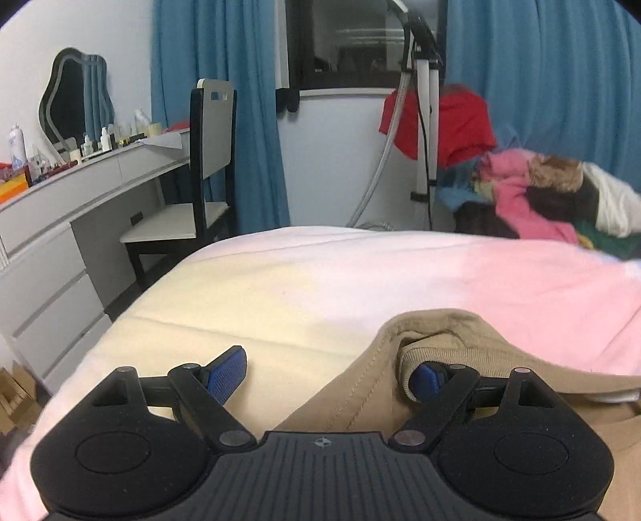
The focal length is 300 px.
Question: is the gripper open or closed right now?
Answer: it's open

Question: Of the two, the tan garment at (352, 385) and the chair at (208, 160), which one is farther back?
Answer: chair

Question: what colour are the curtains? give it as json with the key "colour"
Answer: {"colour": "blue"}

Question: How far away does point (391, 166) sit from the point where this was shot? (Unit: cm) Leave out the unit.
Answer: 116.9

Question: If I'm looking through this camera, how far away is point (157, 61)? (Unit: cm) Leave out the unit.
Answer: 106.1

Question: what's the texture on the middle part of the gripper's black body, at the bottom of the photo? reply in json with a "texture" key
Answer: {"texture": "ridged"}

